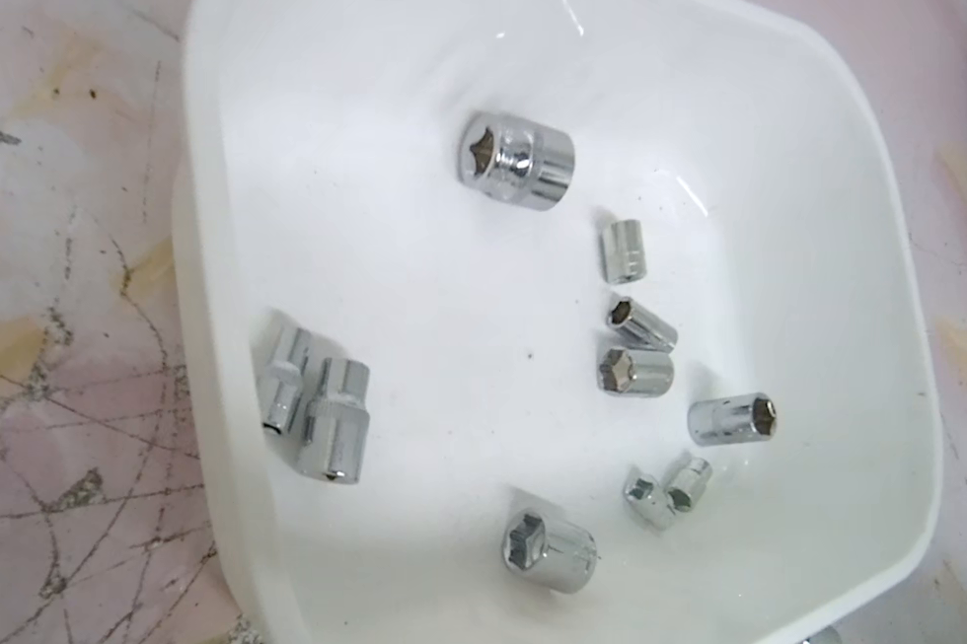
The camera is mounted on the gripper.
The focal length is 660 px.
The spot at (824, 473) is 0.028 metres above the table.
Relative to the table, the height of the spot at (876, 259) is 0.056 metres.
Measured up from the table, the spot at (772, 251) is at 0.025 metres.
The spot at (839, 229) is 0.048 metres above the table.
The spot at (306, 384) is 0.000 metres above the table.
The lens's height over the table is 0.168 metres.
